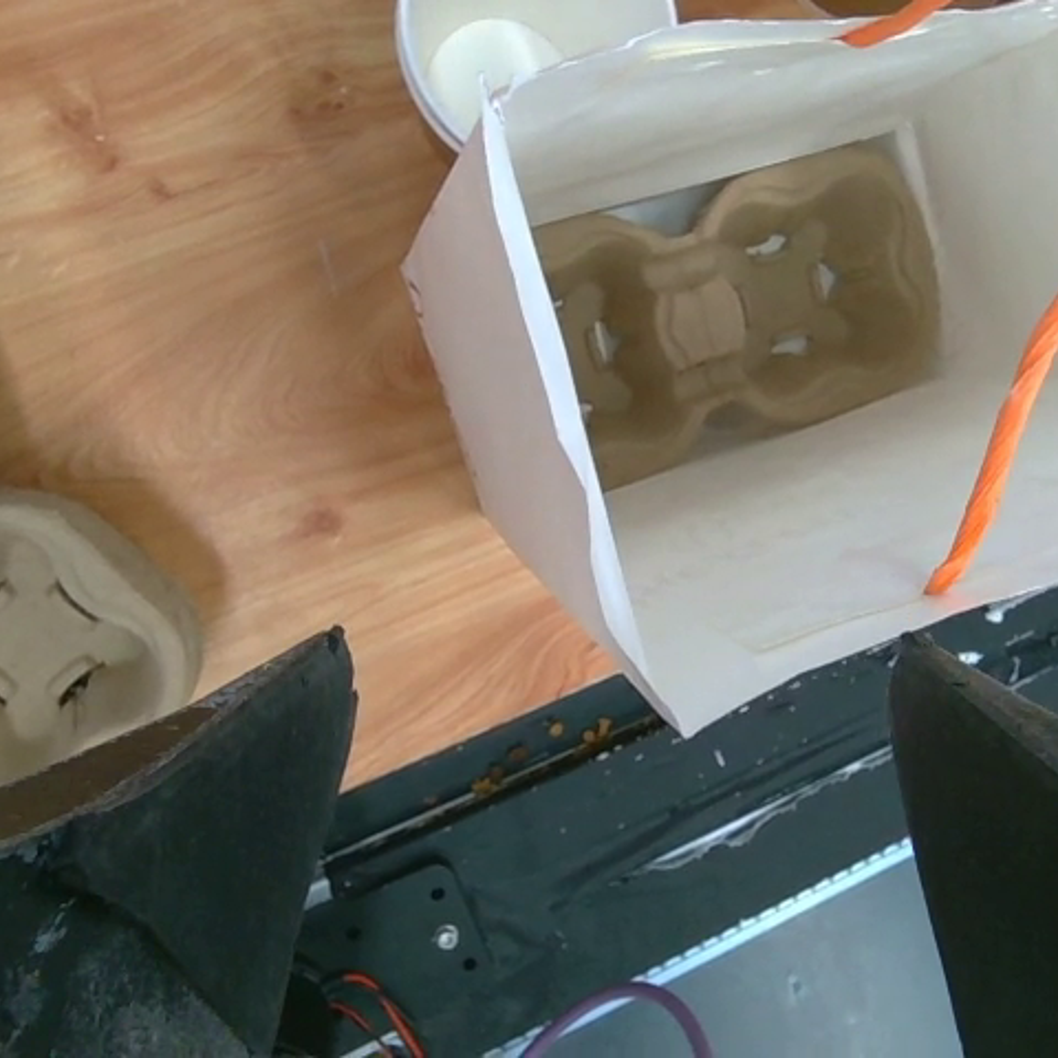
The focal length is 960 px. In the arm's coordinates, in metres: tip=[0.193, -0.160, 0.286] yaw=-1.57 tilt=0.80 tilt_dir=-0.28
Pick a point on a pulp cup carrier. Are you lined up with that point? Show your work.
Pulp cup carrier: at (737, 309)
Where the gripper would land, going straight down: (589, 622)
Error right in the picture ≈ 0.117 m
Error up in the picture ≈ 0.081 m
Picture right, in the arm's axes = (cos(yaw), sin(yaw)) = (cos(-1.57), sin(-1.57)) = (0.001, -1.000)
Picture up, in the arm's axes = (-sin(yaw), cos(yaw)) = (1.000, 0.001)
Move = error right × picture right + error up × picture up = 0.117 × (0.001, -1.000) + 0.081 × (1.000, 0.001) = (0.081, -0.117) m
Target = tip + move = (0.193, -0.160) + (0.081, -0.117) = (0.274, -0.277) m
Distance to move = √(0.081² + (-0.117)²) = 0.142 m
Lined up (within 0.02 m)? 0.142 ≥ 0.02, so no
